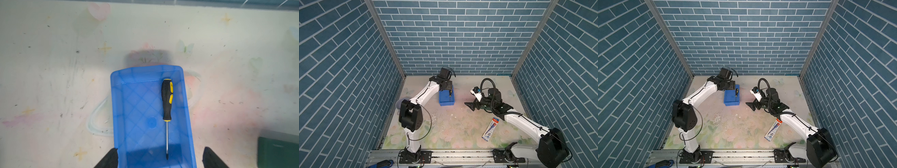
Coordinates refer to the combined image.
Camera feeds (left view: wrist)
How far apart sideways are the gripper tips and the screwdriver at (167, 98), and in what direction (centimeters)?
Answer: 1.2cm to the right
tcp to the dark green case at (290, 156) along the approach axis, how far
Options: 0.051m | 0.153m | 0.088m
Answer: 0.088m
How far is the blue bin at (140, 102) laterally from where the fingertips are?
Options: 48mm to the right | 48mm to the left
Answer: 48mm to the left
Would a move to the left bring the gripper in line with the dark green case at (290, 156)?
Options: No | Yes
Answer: No
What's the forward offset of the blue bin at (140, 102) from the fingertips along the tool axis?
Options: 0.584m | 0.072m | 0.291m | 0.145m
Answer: 0.145m
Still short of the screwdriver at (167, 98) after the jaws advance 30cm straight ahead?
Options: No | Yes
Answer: No
